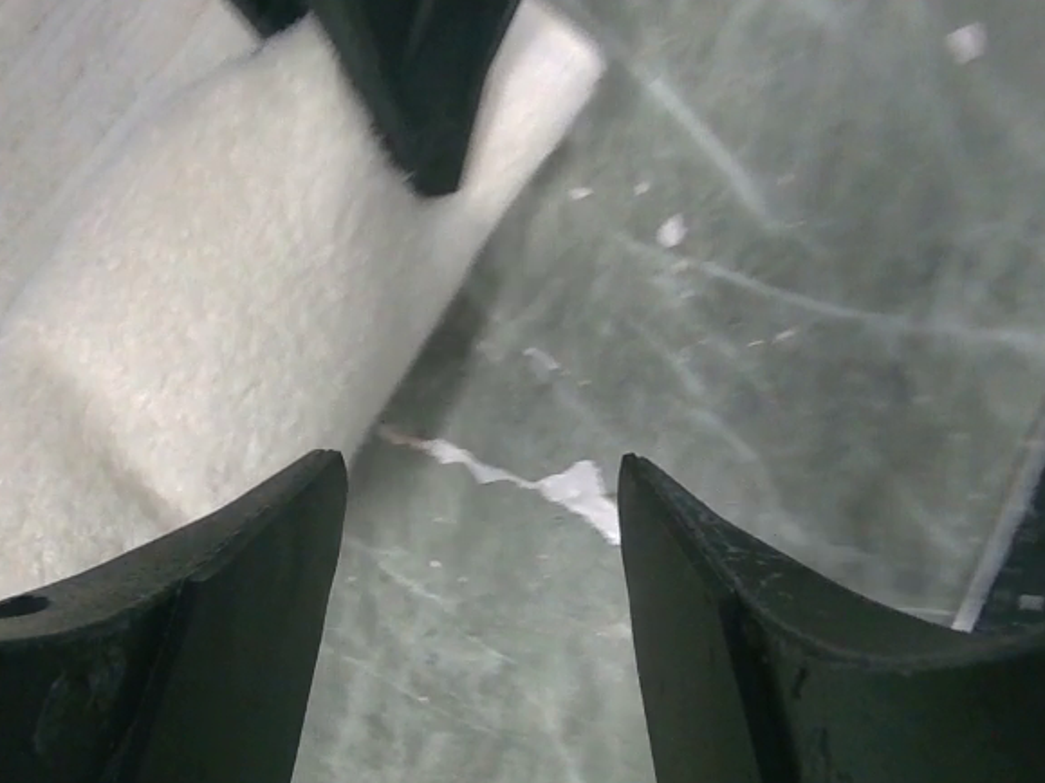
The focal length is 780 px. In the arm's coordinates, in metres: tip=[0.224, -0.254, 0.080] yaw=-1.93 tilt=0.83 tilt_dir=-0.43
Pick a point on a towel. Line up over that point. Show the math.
Towel: at (91, 222)
Going straight down, the gripper lands at: (471, 426)
Offset right in the picture ≈ -0.075 m
Offset up in the picture ≈ 0.048 m
Picture right, in the arm's axes = (cos(yaw), sin(yaw)) = (cos(-1.93), sin(-1.93)) = (-0.352, -0.936)
Picture up, in the arm's axes = (-sin(yaw), cos(yaw)) = (0.936, -0.352)
Move = offset right × picture right + offset up × picture up = -0.075 × (-0.352, -0.936) + 0.048 × (0.936, -0.352) = (0.071, 0.053) m
Target = tip + move = (0.224, -0.254) + (0.071, 0.053) = (0.295, -0.201) m
Distance to move = √(0.071² + 0.053²) = 0.089 m
Lined up to begin with (within 0.02 m)? 0.089 ≥ 0.02, so no
